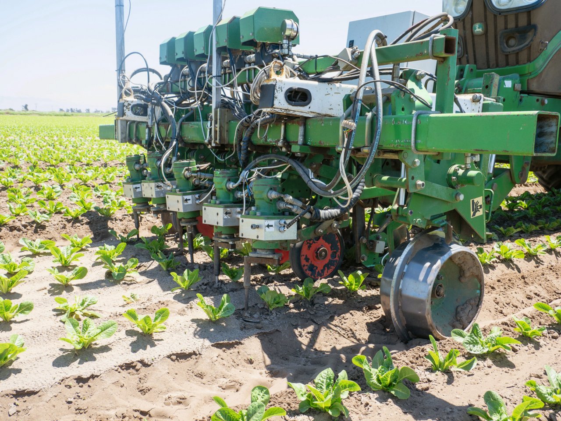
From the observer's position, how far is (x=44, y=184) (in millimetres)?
8016

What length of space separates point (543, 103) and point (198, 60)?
340 centimetres

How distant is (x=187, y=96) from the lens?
512 centimetres

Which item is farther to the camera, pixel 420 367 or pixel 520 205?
pixel 520 205

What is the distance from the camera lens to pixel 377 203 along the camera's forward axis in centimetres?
440

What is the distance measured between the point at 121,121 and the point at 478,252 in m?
3.89

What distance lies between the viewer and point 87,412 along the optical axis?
8.04 feet

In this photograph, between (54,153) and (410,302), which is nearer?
(410,302)

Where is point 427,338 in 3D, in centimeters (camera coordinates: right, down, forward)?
(87, 76, 307)

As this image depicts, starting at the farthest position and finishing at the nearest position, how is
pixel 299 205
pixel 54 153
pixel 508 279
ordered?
pixel 54 153 → pixel 508 279 → pixel 299 205

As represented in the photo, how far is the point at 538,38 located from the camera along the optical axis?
187 inches

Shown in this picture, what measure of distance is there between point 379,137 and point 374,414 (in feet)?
4.50

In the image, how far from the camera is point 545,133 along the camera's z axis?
2.22 metres

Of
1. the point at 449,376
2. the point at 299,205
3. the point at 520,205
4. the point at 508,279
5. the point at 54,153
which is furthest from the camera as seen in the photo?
the point at 54,153

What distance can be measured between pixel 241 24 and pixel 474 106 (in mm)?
1972

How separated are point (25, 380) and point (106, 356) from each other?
41 cm

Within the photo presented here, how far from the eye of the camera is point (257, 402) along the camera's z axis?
2.34 metres

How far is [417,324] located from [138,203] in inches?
130

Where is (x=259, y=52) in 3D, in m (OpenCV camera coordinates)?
(-0.17, -1.28, 4.20)

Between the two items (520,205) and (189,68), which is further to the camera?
(520,205)

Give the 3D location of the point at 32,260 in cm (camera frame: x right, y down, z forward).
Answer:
(-215, 43, 451)

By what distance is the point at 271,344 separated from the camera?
3217 millimetres

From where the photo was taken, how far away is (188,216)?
4352mm
